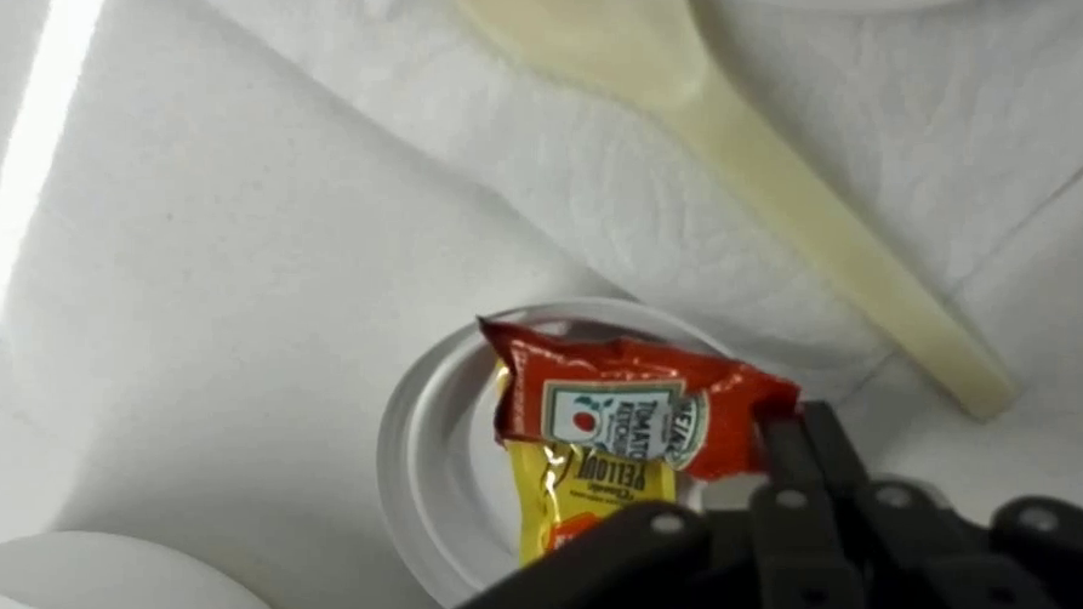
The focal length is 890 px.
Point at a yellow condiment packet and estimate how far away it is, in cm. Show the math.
Position in the image: (583, 491)
Endpoints: (518, 503), (677, 482)
Size in the image = √((677 − 518)² + (503 − 482)²) = 160 px
Physical size ≈ 3.1 cm
Distance = focal length × physical size / size in the image = 890 × 3.1 / 160 = 17.2 cm
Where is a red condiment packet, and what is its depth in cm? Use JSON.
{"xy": [631, 404], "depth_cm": 16.2}
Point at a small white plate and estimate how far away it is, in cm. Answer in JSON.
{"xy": [408, 454], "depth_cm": 20.0}
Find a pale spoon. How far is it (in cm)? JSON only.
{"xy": [751, 138], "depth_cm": 15.8}
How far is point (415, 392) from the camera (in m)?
0.194
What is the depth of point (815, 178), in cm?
16.2
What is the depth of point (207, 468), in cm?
22.0
